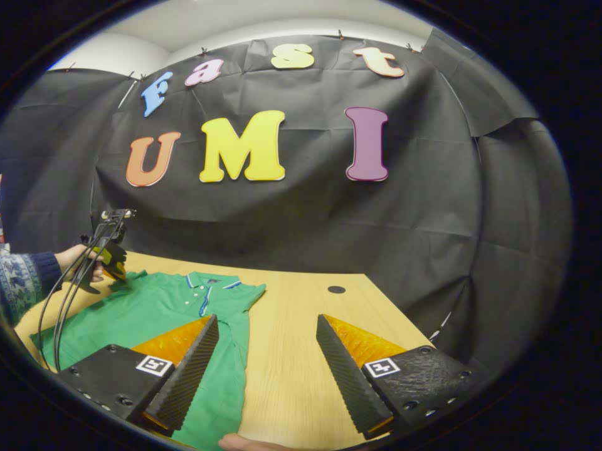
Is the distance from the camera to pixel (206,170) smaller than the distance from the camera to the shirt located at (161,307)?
nope
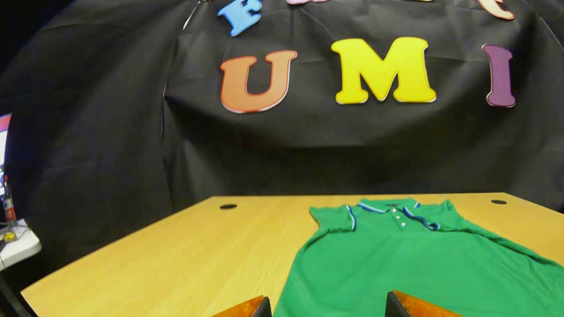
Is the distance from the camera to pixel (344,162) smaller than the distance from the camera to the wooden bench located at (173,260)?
nope
